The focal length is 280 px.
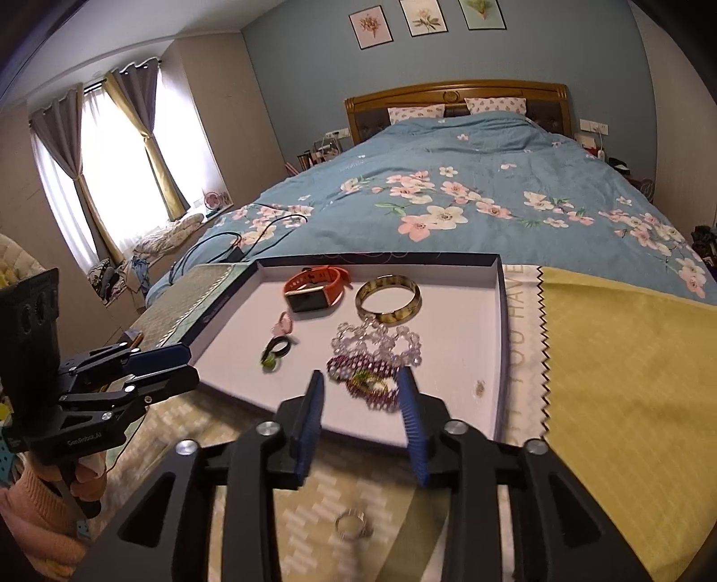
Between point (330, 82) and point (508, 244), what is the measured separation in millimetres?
2447

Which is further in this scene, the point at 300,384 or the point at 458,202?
the point at 458,202

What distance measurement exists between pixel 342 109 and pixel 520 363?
2.608 meters

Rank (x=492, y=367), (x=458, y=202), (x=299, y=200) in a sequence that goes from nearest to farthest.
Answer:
(x=492, y=367) < (x=458, y=202) < (x=299, y=200)

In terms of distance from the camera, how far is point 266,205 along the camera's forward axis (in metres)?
1.066

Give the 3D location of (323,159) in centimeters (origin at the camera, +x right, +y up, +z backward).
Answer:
(-33.3, 138.5, -224.1)

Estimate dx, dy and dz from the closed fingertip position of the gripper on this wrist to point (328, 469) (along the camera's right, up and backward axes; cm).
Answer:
(-2.1, -6.6, -2.6)

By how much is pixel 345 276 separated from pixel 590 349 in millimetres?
249

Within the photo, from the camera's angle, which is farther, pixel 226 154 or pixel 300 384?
pixel 226 154

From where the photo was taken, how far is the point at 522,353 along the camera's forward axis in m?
0.182

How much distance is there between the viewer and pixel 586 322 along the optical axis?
0.176 m

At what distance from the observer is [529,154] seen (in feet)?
2.940

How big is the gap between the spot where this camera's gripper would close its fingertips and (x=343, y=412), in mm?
68

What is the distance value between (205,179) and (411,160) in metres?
2.212

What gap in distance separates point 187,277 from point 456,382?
0.515m

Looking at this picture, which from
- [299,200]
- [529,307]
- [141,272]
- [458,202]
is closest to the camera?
[529,307]

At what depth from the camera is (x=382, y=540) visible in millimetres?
113

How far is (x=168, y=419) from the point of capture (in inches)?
8.27

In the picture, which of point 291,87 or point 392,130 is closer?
point 392,130

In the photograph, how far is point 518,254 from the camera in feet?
1.255

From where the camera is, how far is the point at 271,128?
7.734 feet

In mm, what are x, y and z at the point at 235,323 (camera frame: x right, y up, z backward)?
(-146, -16, -302)

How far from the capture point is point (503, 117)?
1.247 meters

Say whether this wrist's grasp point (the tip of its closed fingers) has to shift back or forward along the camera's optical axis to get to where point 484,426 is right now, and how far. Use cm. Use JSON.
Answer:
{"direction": "forward", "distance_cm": 2.1}

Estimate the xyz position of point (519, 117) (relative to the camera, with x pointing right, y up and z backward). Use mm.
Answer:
(1014, 1230, -1206)

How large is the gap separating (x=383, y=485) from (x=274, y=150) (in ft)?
10.147

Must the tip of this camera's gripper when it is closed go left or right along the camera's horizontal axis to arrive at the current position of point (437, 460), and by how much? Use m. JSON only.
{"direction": "right", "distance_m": 0.021}
